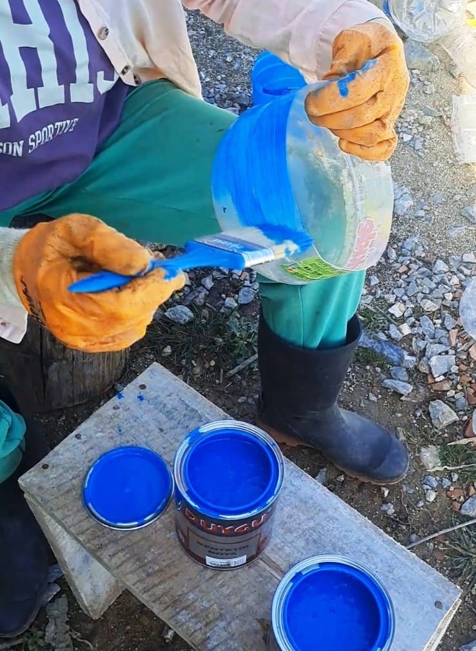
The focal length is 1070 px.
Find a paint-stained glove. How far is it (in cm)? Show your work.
Position in the image: (75, 262)
Edge pixels: (18, 245), (151, 318)
Apparent span = √((151 - 18)² + (318 - 245)²) = 152 px
True span ≈ 12.3 cm
Distance from the camera = focal length × true span / apparent span = 1070 × 12.3 / 152 = 86.6 cm
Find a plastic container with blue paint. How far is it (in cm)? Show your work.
Position in the image: (301, 186)
Edge pixels: (245, 112), (366, 268)
Apparent span = √((366 - 245)² + (268 - 112)²) = 197 px
True span ≈ 19.7 cm
Distance from the camera = focal length × true span / apparent span = 1070 × 19.7 / 197 = 107.0 cm
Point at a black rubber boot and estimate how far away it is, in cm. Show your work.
Position in the image: (319, 410)
Edge pixels: (258, 335), (393, 483)
Apparent span = √((393 - 258)² + (483 - 335)²) = 200 px
True span ≈ 25.1 cm
Distance from the camera = focal length × true span / apparent span = 1070 × 25.1 / 200 = 134.3 cm
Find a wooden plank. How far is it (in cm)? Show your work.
Position in the image: (79, 567)
Edge pixels: (27, 495), (108, 607)
Apparent span = √((108 - 27)² + (607 - 495)²) = 138 px
True span ≈ 15.7 cm
Distance from the camera = focal length × true span / apparent span = 1070 × 15.7 / 138 = 121.7 cm
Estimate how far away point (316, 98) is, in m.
0.95
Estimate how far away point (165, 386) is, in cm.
119.7
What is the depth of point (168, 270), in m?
0.85
